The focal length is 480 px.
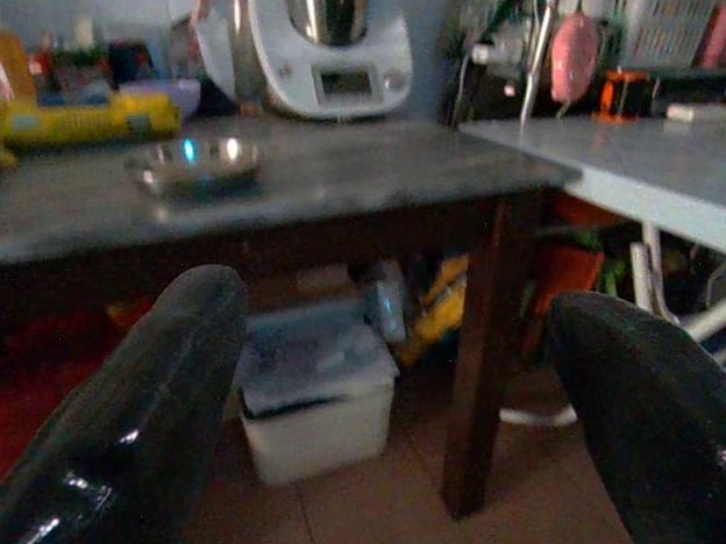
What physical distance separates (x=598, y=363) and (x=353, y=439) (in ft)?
3.226

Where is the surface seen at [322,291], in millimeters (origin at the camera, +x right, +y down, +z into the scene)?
(-95, 46, 1125)

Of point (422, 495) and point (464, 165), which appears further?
point (422, 495)

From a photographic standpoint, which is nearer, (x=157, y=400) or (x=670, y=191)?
(x=157, y=400)

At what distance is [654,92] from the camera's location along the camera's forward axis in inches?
35.69

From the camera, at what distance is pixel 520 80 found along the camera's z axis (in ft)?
3.001

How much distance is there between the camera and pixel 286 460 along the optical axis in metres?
0.966

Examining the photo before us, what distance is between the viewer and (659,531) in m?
0.066

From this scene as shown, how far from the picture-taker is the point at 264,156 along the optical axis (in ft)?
2.063

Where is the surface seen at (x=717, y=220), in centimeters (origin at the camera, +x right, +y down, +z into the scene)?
(34.7, -5.1, 45.6)

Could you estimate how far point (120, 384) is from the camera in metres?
0.062

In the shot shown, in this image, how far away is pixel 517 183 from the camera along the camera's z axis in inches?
21.23

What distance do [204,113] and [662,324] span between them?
0.963 metres

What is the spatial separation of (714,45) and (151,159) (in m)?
1.192

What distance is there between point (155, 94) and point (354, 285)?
60.9 cm

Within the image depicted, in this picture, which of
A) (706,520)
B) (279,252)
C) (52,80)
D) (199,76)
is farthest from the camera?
(199,76)

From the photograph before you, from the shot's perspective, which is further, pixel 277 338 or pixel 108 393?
pixel 277 338

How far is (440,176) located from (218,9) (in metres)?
0.695

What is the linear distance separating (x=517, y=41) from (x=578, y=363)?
39.06 inches

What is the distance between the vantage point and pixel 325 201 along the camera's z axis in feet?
1.566

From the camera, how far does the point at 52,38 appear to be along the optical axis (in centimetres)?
79.7

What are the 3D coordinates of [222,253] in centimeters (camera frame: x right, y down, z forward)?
(-13.6, -1.7, 45.9)

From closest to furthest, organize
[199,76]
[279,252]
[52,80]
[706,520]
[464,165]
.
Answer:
[706,520]
[279,252]
[464,165]
[52,80]
[199,76]
